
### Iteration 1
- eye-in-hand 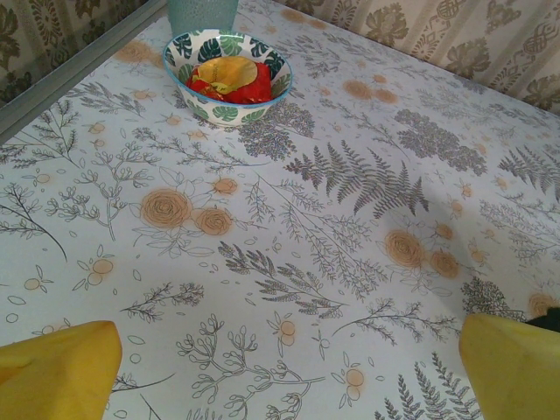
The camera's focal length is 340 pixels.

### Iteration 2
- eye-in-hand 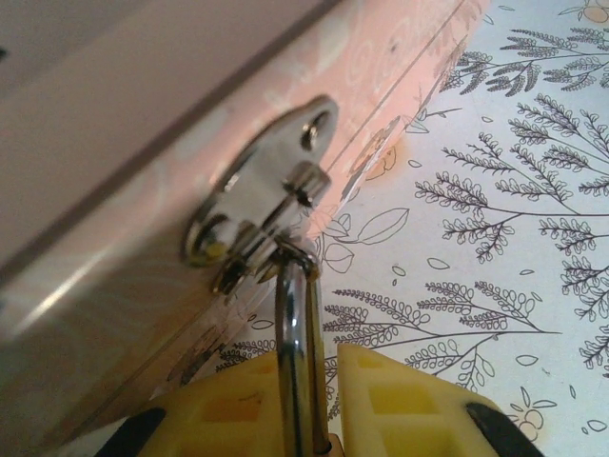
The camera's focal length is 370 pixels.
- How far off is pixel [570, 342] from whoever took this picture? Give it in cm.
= 11.1
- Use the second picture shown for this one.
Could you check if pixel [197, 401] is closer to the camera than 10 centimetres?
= yes
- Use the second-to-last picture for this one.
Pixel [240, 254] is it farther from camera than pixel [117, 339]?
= yes
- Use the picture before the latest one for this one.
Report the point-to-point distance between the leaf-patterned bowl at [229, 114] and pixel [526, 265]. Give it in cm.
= 33.1
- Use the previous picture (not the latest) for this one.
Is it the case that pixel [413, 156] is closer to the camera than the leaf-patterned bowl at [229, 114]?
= no
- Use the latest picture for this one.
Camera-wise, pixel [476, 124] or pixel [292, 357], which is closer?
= pixel [292, 357]
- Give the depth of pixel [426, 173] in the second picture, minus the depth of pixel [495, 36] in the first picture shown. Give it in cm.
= -37.9
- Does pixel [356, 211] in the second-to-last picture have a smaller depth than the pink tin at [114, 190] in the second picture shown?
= no
